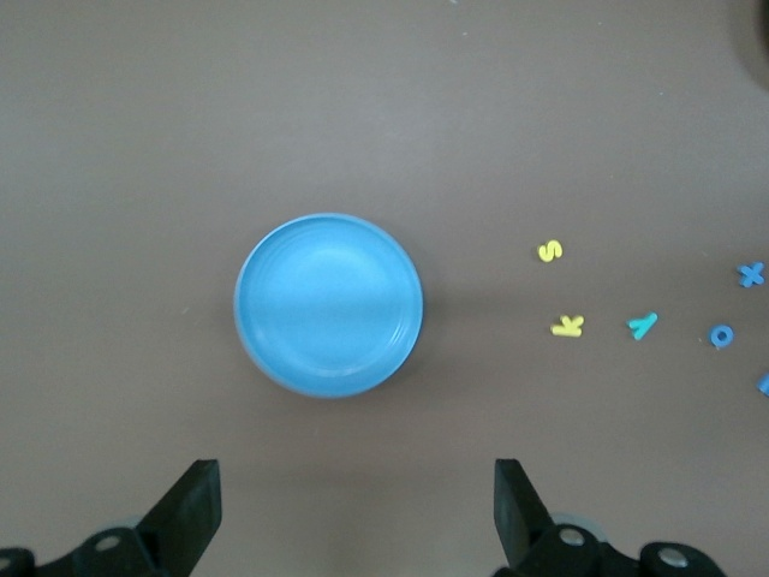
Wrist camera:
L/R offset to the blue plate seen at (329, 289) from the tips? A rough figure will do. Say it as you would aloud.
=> Left: fifty-three millimetres
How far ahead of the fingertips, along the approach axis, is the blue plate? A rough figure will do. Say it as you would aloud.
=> Three hundred forty-four millimetres
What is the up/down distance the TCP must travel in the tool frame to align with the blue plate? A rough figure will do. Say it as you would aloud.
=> Up: thirty-seven millimetres
